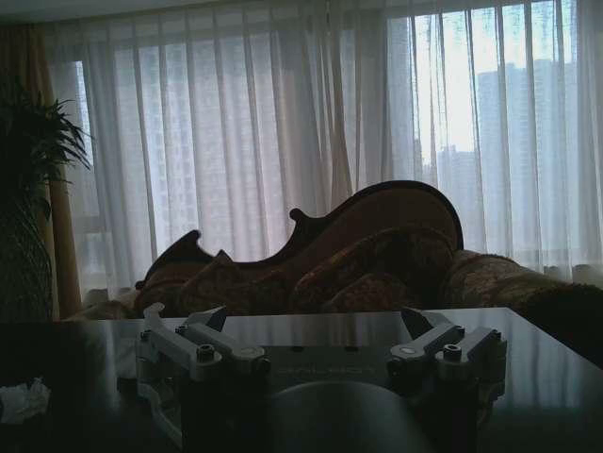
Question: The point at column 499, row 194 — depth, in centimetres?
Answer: 230.7 cm

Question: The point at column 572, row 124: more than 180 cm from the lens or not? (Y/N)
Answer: Y

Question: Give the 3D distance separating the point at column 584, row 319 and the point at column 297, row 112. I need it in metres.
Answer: 1.921 m

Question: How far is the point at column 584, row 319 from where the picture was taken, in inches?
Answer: 36.4 in

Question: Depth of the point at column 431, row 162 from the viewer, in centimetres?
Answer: 235.7 cm

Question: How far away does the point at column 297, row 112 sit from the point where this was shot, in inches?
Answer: 94.6 in

